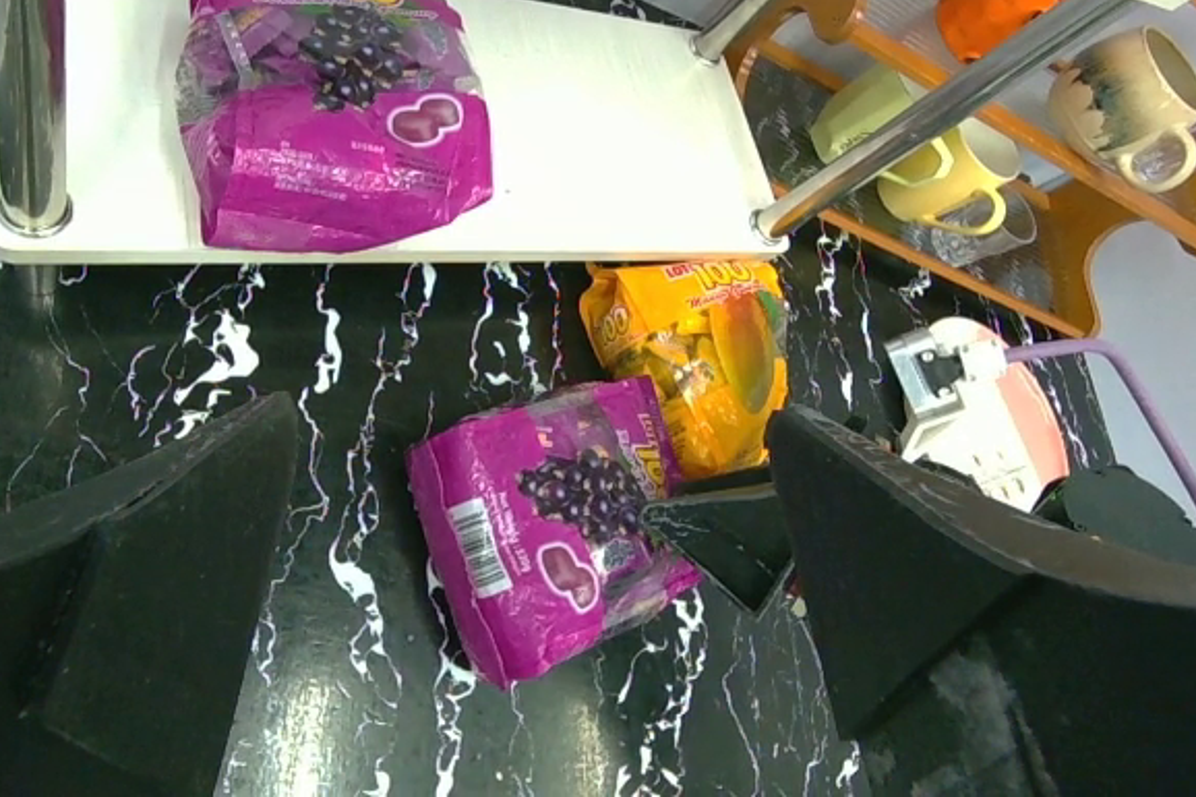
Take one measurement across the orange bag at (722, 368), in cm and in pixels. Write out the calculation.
Physical size ≈ 11.2 cm
Endpoints: (610, 374), (784, 365)
Apparent size = √((784 − 610)² + (374 − 365)²) = 174 px
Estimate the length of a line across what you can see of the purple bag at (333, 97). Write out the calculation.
Physical size ≈ 14.5 cm
Endpoints: (176, 97), (481, 97)
Apparent size = 481 − 176 = 305 px
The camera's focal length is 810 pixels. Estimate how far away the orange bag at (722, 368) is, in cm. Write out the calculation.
Distance from the camera = focal length × physical size ÷ apparent size = 810 × 11.2 ÷ 174 = 52.1 cm
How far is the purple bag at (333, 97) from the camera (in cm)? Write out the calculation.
Distance from the camera = focal length × physical size ÷ apparent size = 810 × 14.5 ÷ 305 = 38.5 cm
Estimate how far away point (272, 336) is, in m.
0.456
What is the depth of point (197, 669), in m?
0.106
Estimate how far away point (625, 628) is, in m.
0.434
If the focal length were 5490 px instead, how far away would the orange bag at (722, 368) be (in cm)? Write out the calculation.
Distance from the camera = focal length × physical size ÷ apparent size = 5490 × 11.2 ÷ 174 = 353.4 cm
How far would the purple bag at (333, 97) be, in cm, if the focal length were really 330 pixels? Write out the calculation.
Distance from the camera = focal length × physical size ÷ apparent size = 330 × 14.5 ÷ 305 = 15.7 cm
